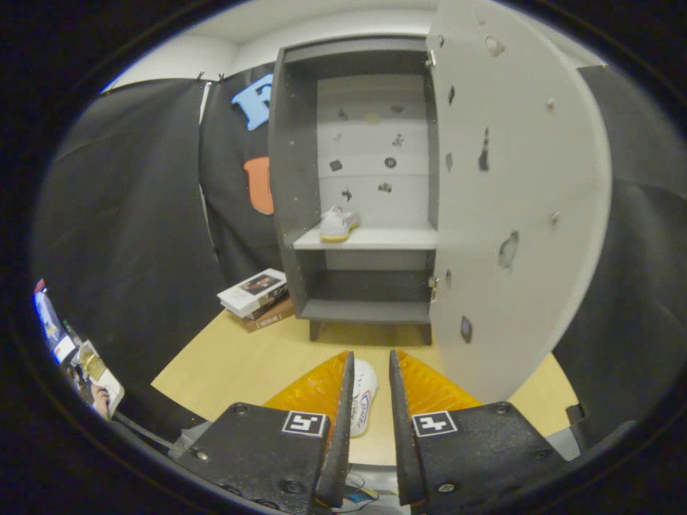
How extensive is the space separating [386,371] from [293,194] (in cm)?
55.5

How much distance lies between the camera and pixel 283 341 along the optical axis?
0.652 metres

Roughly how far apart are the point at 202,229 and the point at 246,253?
0.266 m

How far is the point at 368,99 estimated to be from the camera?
1.898ft

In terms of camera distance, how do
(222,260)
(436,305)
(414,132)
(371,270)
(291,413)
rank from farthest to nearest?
(222,260) → (371,270) → (414,132) → (436,305) → (291,413)

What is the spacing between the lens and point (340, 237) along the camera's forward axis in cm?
51.7

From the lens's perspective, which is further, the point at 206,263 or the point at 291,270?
the point at 206,263

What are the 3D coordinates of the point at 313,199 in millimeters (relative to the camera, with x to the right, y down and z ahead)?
(-95, -199, 677)

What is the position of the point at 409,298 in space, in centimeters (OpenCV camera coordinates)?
(18.1, 13.1, 60.8)

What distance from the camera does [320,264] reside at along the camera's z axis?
75.6 cm

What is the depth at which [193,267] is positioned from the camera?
0.926m

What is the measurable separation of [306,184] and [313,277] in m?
0.319

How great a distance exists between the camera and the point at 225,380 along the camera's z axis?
46.1 cm

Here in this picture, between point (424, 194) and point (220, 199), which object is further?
point (220, 199)

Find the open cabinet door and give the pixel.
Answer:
(519,207)

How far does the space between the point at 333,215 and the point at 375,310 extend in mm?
292

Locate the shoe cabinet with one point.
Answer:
(294,179)

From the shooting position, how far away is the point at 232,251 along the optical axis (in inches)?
41.71

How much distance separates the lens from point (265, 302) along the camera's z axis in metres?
0.728
